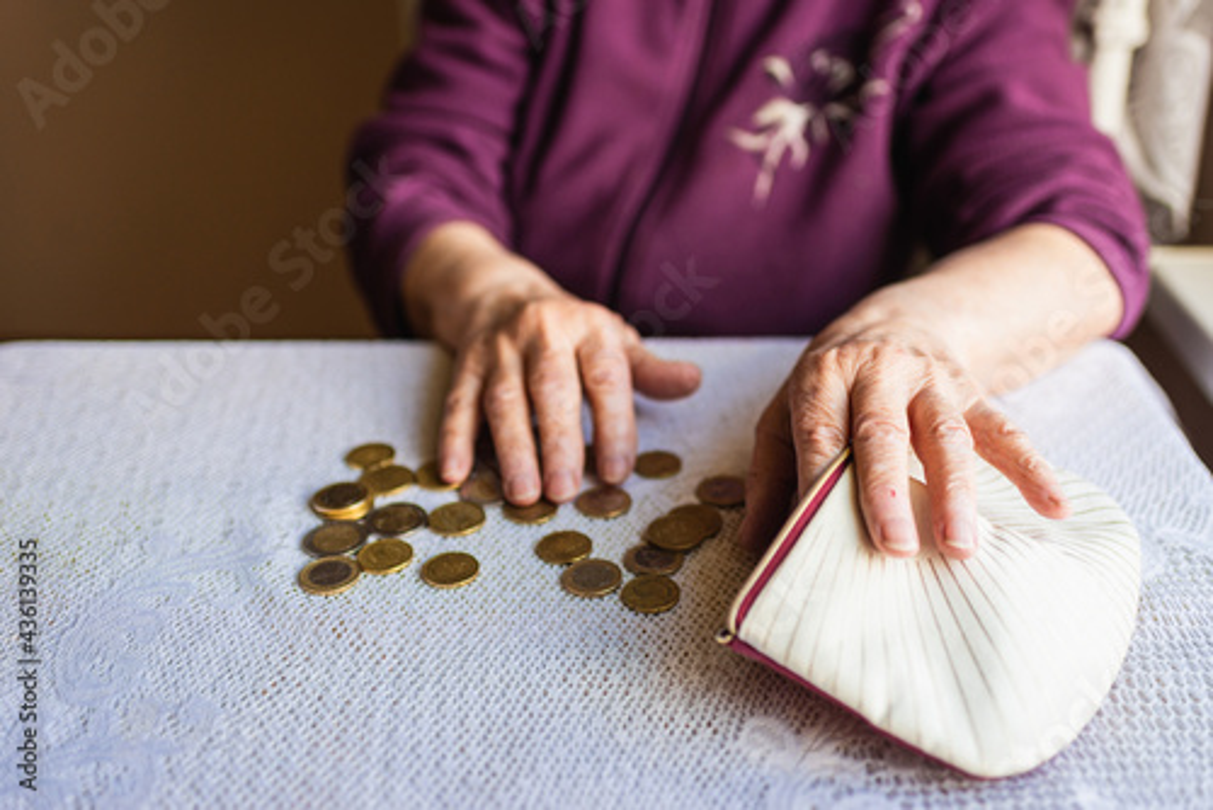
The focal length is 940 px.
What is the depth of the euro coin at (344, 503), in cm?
59.8
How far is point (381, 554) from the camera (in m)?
0.548
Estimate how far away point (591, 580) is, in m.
0.522
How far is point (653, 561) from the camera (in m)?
0.540
